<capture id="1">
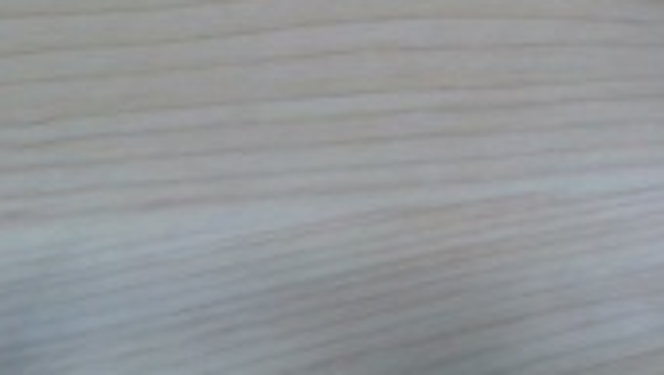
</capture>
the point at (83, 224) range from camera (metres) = 0.136
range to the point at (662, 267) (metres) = 0.146
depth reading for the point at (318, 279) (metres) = 0.137
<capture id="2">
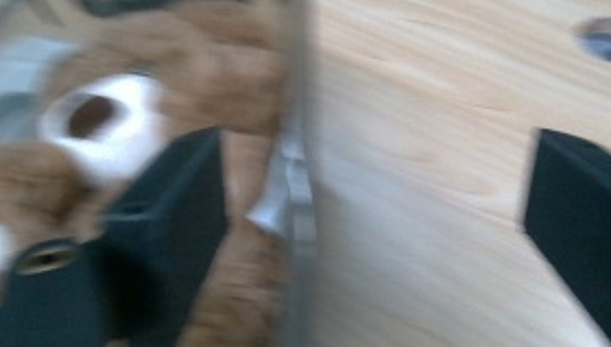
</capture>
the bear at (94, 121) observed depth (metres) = 0.211
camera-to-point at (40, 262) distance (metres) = 0.071
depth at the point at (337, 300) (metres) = 0.272
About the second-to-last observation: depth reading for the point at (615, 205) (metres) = 0.152
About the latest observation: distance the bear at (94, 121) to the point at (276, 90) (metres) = 0.083
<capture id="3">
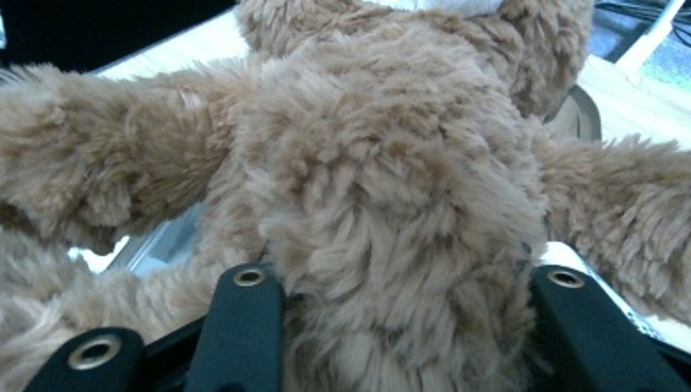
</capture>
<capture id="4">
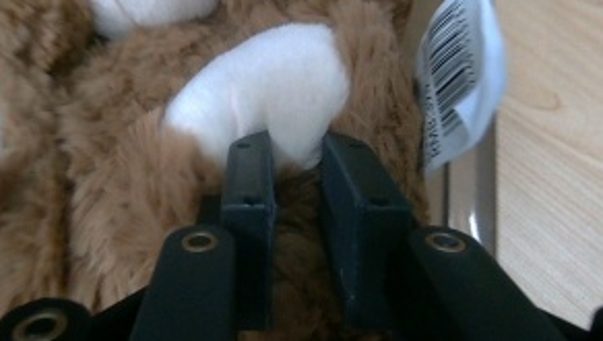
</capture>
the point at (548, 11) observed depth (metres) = 0.250
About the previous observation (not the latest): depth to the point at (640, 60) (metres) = 1.388
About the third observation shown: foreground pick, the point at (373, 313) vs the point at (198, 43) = point at (373, 313)
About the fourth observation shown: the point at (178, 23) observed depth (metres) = 0.150
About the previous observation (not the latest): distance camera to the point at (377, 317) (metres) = 0.065
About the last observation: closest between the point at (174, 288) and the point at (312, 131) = point at (174, 288)
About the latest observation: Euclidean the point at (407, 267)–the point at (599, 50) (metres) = 0.234
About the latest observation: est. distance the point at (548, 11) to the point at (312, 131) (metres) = 0.199
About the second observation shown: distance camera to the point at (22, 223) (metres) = 0.194
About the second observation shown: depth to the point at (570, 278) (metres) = 0.084
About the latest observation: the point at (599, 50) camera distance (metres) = 0.247
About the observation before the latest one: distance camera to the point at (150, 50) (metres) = 0.448
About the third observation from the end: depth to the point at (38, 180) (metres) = 0.203
